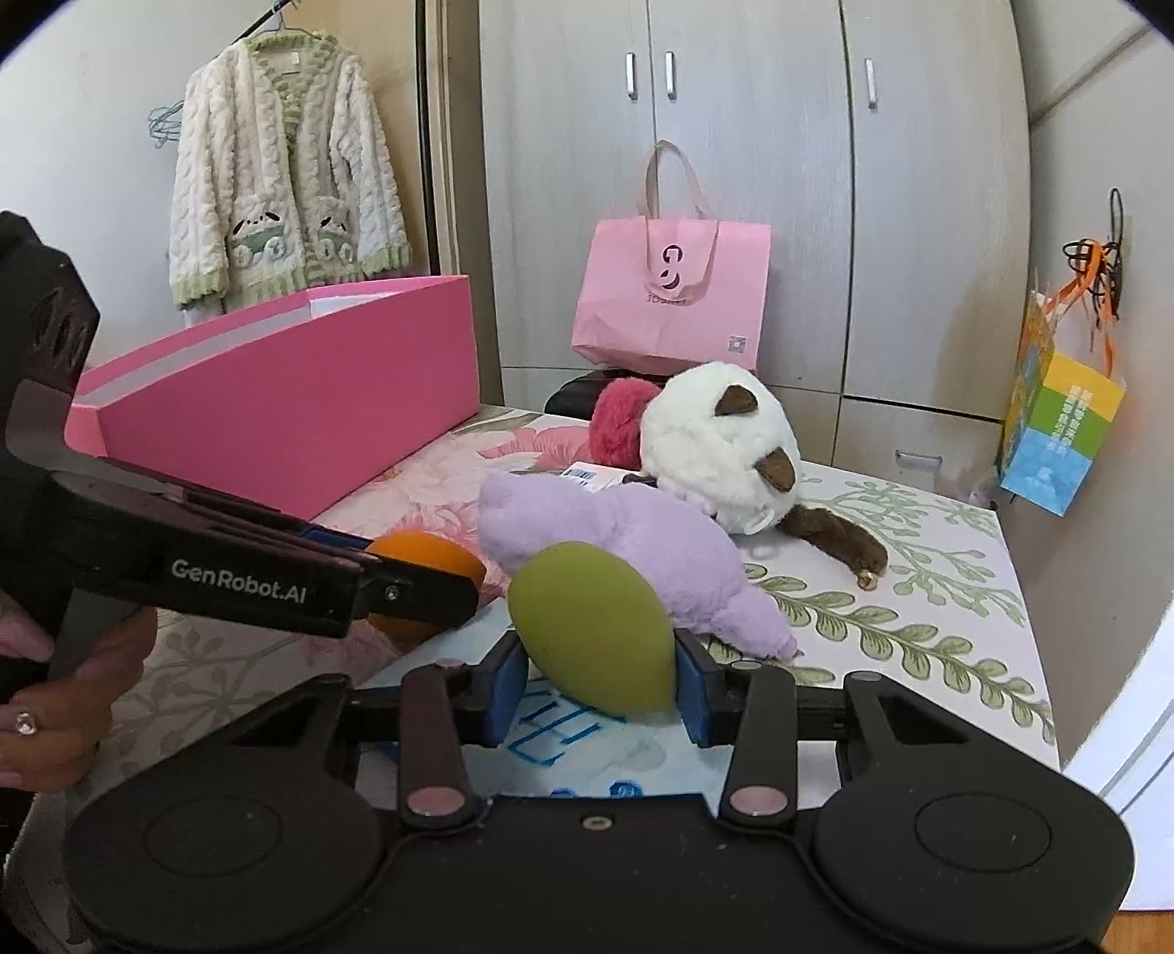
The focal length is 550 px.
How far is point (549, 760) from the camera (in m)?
0.130
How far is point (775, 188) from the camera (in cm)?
77.8
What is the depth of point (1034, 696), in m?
0.155
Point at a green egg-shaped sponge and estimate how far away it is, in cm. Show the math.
Position in the image: (595, 632)
Edges: (552, 683), (650, 586)
Span in the image = √((650 - 552)² + (683 - 586)²) = 138 px
Real span ≈ 3.5 cm
Distance from the camera = focal length · real span / span in the image = 550 · 3.5 / 138 = 13.9 cm
